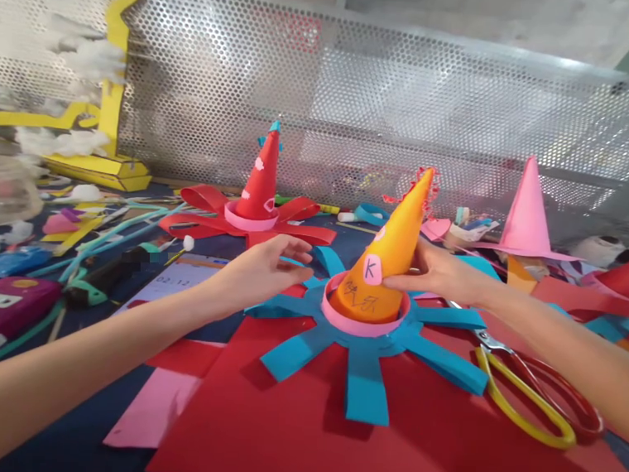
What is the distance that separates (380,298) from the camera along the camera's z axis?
31.2 centimetres

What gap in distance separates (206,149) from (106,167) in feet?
3.711

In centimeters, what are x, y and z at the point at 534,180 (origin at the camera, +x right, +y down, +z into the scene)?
(45.8, -15.2, 50.4)

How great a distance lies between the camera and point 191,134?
4.770 feet

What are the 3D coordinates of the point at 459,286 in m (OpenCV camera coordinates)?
(0.143, 0.066, 0.256)

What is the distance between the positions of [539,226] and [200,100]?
161.1cm

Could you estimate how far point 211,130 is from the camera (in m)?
1.424

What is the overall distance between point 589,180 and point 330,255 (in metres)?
0.672

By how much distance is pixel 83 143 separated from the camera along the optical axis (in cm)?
50.9

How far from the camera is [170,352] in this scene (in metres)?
0.275

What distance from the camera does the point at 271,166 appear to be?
0.414 meters

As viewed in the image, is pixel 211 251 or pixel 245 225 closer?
pixel 211 251

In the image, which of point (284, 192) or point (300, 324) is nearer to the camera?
point (300, 324)

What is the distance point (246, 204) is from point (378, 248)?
284 millimetres

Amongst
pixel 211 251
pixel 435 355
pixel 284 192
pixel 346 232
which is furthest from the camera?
pixel 284 192

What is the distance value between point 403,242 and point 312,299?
17.1cm

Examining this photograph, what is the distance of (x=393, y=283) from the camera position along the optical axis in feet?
0.923

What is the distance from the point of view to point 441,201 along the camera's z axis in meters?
0.668

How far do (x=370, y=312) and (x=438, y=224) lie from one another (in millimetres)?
434

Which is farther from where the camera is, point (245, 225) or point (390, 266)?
point (245, 225)

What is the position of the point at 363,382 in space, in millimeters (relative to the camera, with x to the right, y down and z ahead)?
(46, 178, 254)

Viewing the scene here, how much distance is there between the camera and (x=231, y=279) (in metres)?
0.219

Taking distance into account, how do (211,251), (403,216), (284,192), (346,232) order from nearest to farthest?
(403,216)
(211,251)
(346,232)
(284,192)
